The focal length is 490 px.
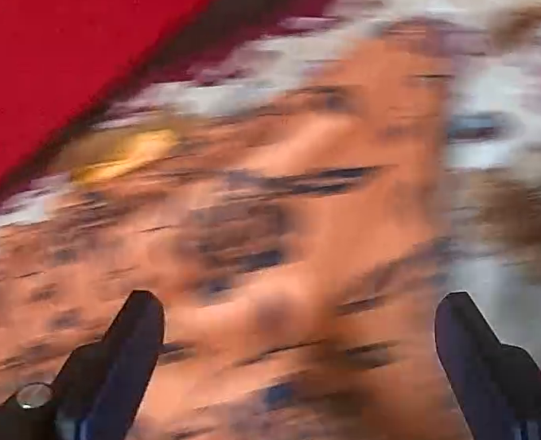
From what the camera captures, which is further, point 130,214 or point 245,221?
point 130,214

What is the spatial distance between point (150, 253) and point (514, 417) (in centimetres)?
25.6

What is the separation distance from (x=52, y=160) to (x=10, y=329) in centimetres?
37.8

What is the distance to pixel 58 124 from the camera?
66.5 centimetres

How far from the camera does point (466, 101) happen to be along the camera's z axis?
0.27 metres

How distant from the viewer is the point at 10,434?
0.07 metres

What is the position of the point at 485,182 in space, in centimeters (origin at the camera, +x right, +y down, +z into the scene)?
(10.8, -1.7, 22.9)

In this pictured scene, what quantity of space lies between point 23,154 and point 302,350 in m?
0.68

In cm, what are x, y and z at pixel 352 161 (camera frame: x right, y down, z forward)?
(4.1, -2.9, 24.2)

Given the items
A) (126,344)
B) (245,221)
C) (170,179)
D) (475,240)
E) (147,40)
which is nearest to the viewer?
(126,344)

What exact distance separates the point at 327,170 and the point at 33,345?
0.27 m

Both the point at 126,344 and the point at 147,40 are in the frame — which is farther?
the point at 147,40

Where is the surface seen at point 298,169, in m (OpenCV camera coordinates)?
(0.015, -0.027, 0.261)

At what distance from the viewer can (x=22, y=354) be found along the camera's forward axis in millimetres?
354

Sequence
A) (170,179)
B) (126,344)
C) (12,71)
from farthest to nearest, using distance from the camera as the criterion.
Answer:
(12,71) > (170,179) > (126,344)

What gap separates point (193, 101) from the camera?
1.517ft

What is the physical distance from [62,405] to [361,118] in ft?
0.70

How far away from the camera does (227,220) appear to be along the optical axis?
0.27m

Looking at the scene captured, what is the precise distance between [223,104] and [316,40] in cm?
10.0

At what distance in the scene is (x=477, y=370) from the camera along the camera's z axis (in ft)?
0.29

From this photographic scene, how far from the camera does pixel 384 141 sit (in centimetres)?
23.5

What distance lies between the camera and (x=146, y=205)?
1.094 ft
